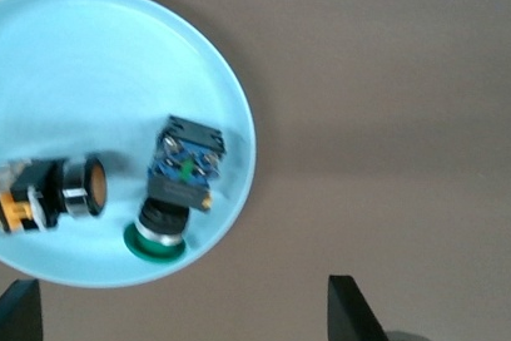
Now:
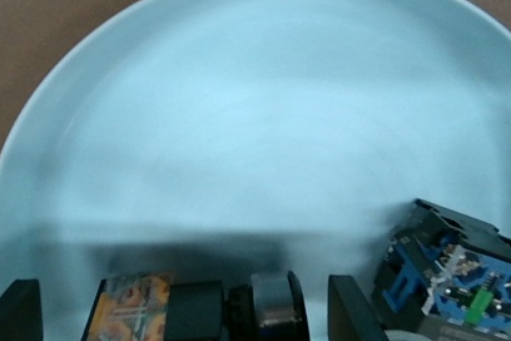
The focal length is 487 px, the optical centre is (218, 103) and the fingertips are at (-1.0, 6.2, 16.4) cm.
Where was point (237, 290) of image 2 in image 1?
[60, 165]
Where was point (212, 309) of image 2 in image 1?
[41, 173]
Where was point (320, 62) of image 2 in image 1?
[104, 36]
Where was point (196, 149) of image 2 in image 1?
[39, 81]
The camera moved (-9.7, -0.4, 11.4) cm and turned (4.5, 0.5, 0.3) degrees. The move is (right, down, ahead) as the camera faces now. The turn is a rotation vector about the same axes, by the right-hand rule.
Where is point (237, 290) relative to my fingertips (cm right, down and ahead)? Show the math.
Match in image 1: (60, 165)
Lens distortion: small
With the camera's turn undone = (60, 165) rotated by (-4.5, -0.5, -0.3) degrees = (54, 205)
Shift in x = 54 - 237 = -183 px
Pixels from centre = 54 - 218 = -164 px
Depth = (focal length * move right - pixels from centre * move ahead) / shift = (487 * (-9.7) - (-164) * 11.4) / (-183) = (-4723.9 - (-1869.6)) / (-183) = -2854.3 / (-183) = 15.6 cm
Right of the camera = (x - centre x) * depth / focal length = (237 - 218) * 15.6 / 487 = 0.6 cm
Down from the camera = (y - centre y) * depth / focal length = (290 - 103) * 15.6 / 487 = 6.0 cm
From the fingertips = (right, down, depth) - fingertips = (0.6, 6.0, 15.6) - (-1.0, 6.2, 16.4) = (1.6, -0.2, -0.8) cm
Is that point where the fingertips would close? yes
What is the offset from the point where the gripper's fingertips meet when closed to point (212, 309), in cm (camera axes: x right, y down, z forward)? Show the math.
Match in image 1: (41, 173)
Lens distortion: small
With the camera's turn undone = (41, 173) rotated by (-4.5, -0.5, -0.3) degrees = (34, 214)
Shift in x = 34 - 212 = -178 px
Pixels from centre = 34 - 218 = -184 px
Depth = (focal length * move right - pixels from centre * move ahead) / shift = (487 * (-9.7) - (-184) * 11.4) / (-178) = (-4723.9 - (-2097.6)) / (-178) = -2626.3 / (-178) = 14.8 cm
Right of the camera = (x - centre x) * depth / focal length = (212 - 218) * 14.8 / 487 = -0.2 cm
Down from the camera = (y - centre y) * depth / focal length = (309 - 103) * 14.8 / 487 = 6.3 cm
From the fingertips = (right, down, depth) - fingertips = (-0.2, 6.3, 14.8) - (-1.0, 6.2, 16.4) = (0.8, 0.1, -1.6) cm
Is that point where the fingertips would close? yes
